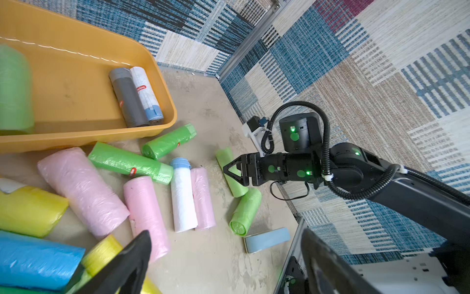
Input: Which direction, right or left, is a sideways-moving arm going if it passes over the grey roll at (x=133, y=110) before the pale green roll at (x=243, y=214)?
Output: right
Input: To move the grey roll at (x=133, y=110) closer to the middle of the picture, which way would it have to go, left or right?
Output: right
